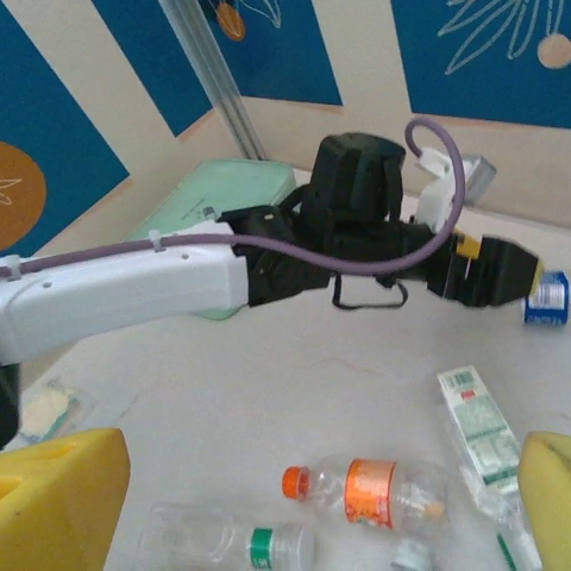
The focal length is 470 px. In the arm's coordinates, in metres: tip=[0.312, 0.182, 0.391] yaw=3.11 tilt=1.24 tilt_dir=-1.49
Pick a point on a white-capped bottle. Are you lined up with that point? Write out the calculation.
White-capped bottle: pixel (183, 535)
Spot straight below the gripper: below the image
Gap right in the image: about -0.235 m
Gap up in the image: about 0.086 m
Image right, in the arm's axes = (cos(yaw), sin(yaw)) = (cos(3.11), sin(3.11)) = (-1.000, 0.032)
Image up, in the arm's axes = (-sin(yaw), cos(yaw)) = (-0.032, -1.000)
Move = gap right * image right + gap up * image up = -0.235 * (-1.000, 0.032) + 0.086 * (-0.032, -1.000) = (0.232, -0.094) m
New position = tip + move = (0.312, 0.182) + (0.232, -0.094) = (0.544, 0.088) m
Length of the move = sqrt(0.232^2 + (-0.094)^2) = 0.250 m
Lined up (within 0.02 m)? 0.250 >= 0.02, so no
